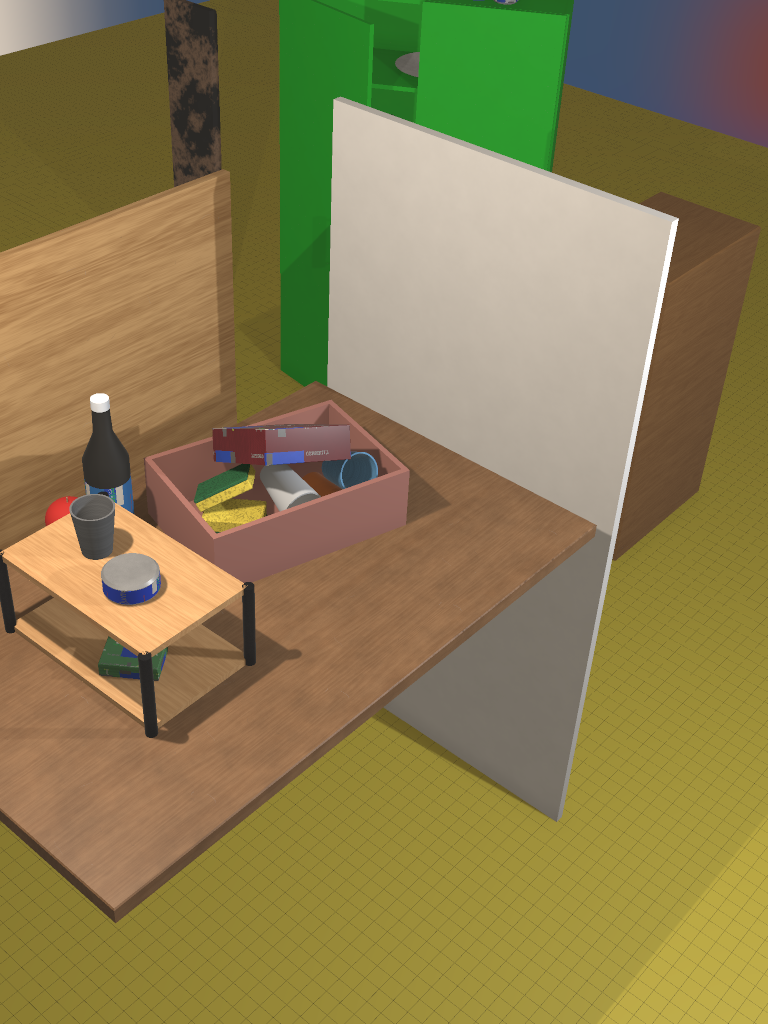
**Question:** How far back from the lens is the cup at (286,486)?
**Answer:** I'd estimate 7.4 ft.

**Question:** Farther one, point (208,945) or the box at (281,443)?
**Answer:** Point (208,945), I'd say.

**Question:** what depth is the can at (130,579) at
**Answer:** 6.2 ft.

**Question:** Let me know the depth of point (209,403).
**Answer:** Roughly 9.4 ft.

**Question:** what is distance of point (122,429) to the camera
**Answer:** It's roughly 8.9 ft from the lens.

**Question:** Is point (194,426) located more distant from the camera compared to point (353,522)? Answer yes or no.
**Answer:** yes

